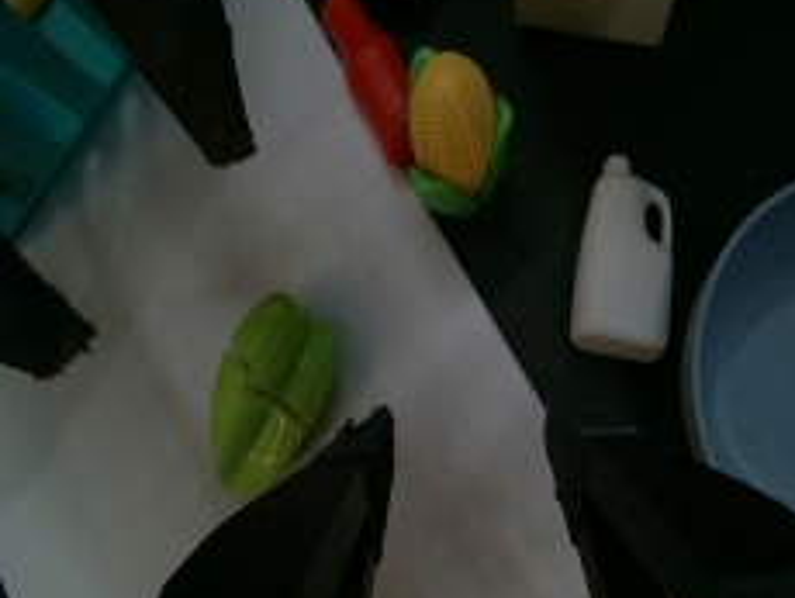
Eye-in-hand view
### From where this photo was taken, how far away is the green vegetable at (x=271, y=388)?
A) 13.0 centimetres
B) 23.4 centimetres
B)

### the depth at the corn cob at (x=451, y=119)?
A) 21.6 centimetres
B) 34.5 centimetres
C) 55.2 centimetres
A)

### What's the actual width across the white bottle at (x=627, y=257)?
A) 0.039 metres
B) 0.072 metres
A)

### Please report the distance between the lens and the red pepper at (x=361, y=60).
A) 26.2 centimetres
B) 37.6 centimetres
A)

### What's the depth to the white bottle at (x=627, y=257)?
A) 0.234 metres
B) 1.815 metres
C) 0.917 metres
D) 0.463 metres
A)

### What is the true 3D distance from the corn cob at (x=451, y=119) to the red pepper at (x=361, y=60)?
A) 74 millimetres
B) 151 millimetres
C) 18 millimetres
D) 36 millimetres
A)

